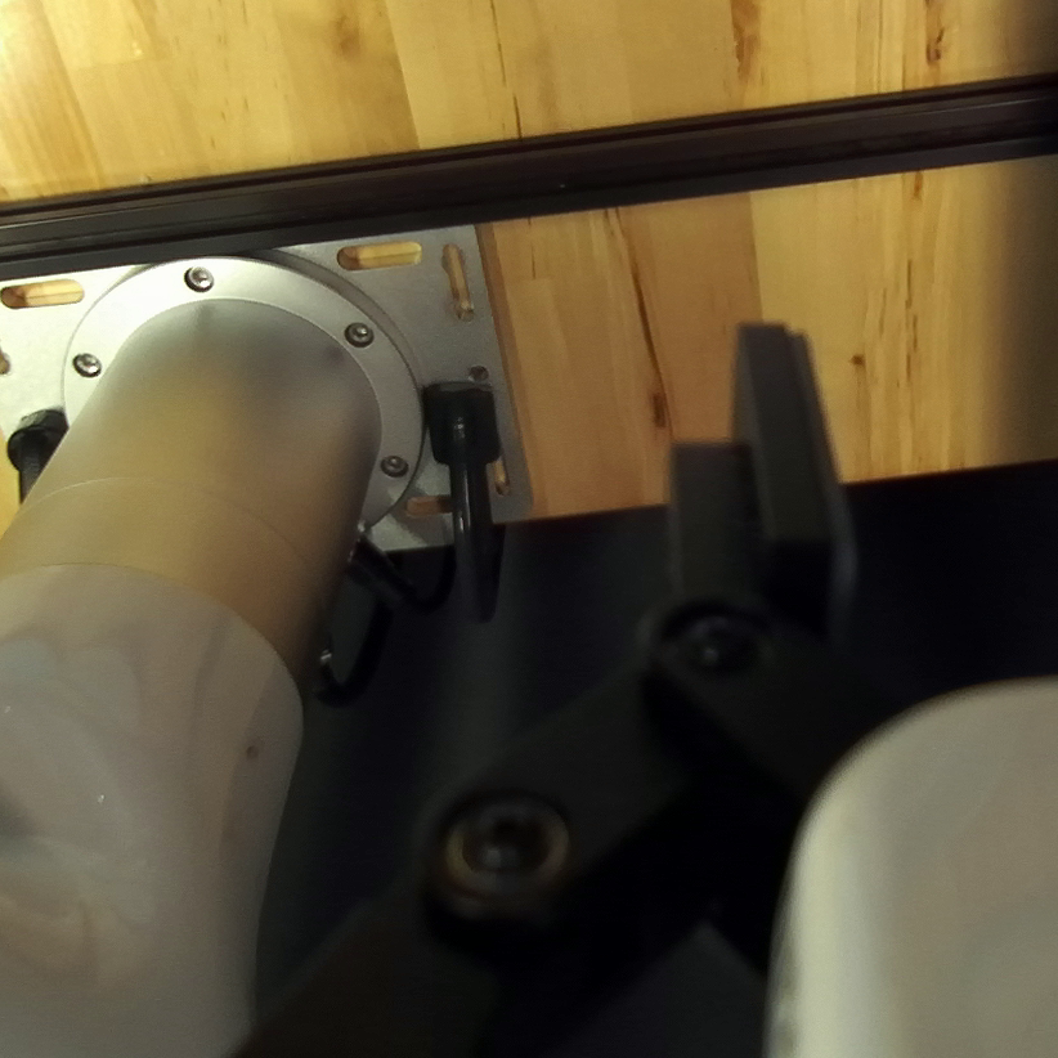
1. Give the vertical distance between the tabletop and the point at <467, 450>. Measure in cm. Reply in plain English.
Its height is 1.7 centimeters.
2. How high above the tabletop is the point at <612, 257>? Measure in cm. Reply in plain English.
Its height is 0.0 centimeters.
